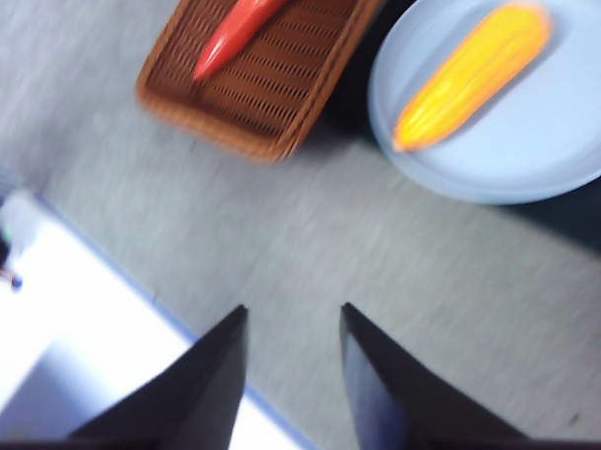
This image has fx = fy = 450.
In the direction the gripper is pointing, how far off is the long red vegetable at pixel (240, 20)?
35.4 cm
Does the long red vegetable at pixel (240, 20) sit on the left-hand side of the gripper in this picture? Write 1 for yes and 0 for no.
1
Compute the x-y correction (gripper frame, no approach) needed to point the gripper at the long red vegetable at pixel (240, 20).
left 4.9 cm, up 8.7 cm
